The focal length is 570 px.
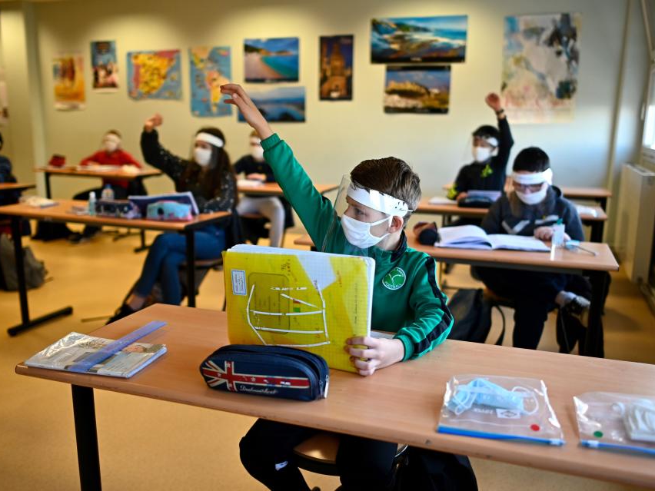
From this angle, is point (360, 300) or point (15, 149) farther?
point (15, 149)

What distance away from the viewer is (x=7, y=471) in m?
2.03

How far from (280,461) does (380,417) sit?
16.2 inches

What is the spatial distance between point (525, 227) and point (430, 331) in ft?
5.53

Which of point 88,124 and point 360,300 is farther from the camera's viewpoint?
point 88,124

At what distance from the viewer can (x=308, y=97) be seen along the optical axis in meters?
6.28

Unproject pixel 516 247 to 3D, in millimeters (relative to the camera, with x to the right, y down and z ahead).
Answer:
(816, 10, 2437)

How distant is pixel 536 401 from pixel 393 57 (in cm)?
530

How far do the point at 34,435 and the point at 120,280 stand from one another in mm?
2341

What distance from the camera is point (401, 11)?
19.0ft

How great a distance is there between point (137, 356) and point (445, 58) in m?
5.16

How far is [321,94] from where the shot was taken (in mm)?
6217

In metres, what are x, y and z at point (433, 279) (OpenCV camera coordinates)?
(0.27, 0.09, 1.43)

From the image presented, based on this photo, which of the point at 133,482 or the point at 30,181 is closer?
the point at 133,482

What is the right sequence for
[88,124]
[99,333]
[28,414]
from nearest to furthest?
[99,333]
[28,414]
[88,124]

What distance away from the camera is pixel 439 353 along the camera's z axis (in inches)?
52.4

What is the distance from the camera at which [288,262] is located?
1.15 metres

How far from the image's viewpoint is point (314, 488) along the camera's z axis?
1.81 metres

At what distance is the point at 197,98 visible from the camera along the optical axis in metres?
6.70

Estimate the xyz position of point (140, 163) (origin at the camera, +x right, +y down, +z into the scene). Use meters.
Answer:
(-2.33, -1.03, 7.10)

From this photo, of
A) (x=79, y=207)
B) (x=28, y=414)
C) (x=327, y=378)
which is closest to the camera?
(x=327, y=378)

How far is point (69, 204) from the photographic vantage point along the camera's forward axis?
143 inches

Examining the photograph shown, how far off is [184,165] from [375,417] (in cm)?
306
